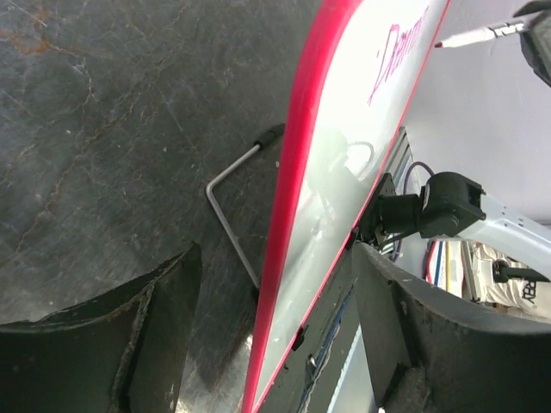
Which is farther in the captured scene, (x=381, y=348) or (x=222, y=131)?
(x=222, y=131)

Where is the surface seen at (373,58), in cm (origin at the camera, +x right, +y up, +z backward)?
(3.2, 5.2, -11.6)

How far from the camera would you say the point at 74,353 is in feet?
0.185

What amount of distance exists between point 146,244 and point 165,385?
0.437 feet

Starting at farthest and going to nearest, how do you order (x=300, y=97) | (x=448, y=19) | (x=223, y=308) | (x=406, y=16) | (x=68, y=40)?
(x=448, y=19), (x=223, y=308), (x=68, y=40), (x=406, y=16), (x=300, y=97)

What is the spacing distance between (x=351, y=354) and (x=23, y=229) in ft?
1.323

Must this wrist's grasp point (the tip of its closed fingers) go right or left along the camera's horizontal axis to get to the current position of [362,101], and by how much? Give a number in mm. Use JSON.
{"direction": "right", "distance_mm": 34}

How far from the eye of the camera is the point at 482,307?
0.079 m

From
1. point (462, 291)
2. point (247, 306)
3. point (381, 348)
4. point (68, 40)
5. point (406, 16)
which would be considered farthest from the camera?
point (462, 291)

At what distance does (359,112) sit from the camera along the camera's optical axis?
0.133 meters

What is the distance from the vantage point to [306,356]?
1.176ft

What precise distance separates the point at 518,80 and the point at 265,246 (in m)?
0.624

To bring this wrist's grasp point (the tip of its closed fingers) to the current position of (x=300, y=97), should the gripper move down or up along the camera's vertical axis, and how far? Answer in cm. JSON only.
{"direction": "up", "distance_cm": 4.4}

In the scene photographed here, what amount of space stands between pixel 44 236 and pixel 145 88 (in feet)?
0.378

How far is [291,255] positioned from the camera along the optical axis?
124 millimetres

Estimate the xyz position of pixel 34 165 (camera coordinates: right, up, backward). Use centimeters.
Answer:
(-12.6, 2.1, -17.0)

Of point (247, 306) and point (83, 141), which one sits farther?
point (247, 306)

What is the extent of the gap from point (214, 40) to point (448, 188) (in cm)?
36.9

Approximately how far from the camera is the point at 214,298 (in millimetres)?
263

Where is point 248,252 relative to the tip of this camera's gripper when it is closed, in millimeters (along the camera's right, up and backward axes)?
(-26, -21, -150)

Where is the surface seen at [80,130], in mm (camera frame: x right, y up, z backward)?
(-114, 44, -191)

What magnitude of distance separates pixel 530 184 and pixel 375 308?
2.690ft

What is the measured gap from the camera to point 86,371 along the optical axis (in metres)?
0.060

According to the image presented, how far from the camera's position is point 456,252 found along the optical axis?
1.071 metres

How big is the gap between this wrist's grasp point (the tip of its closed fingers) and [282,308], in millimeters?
27

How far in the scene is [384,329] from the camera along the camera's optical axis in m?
0.101
